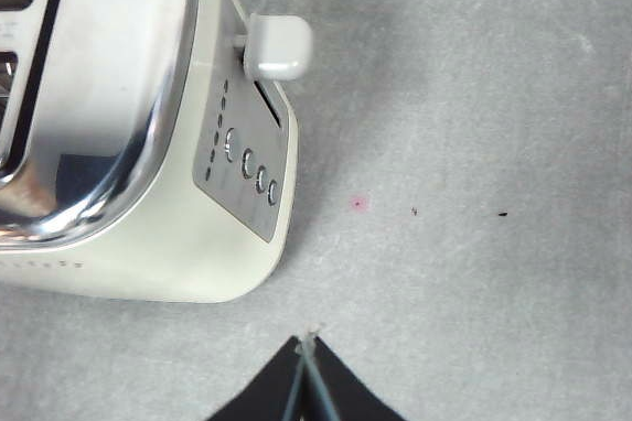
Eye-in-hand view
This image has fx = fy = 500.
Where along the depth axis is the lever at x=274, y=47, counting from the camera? 21.1 cm
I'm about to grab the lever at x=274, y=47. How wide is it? 2.9 cm
